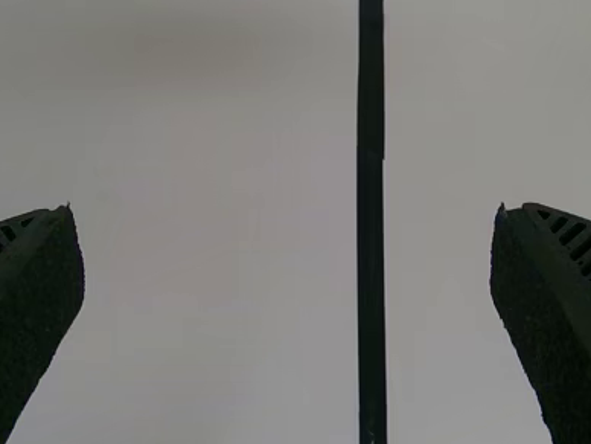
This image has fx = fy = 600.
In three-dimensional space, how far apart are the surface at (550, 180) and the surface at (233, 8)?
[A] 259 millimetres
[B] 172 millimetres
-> [A] 259 millimetres
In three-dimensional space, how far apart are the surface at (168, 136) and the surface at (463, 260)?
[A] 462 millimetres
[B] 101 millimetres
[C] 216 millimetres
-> [C] 216 millimetres
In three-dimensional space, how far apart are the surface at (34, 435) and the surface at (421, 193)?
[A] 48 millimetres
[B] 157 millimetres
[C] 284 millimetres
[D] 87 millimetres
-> [C] 284 millimetres
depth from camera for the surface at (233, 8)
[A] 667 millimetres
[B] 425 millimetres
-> [B] 425 millimetres
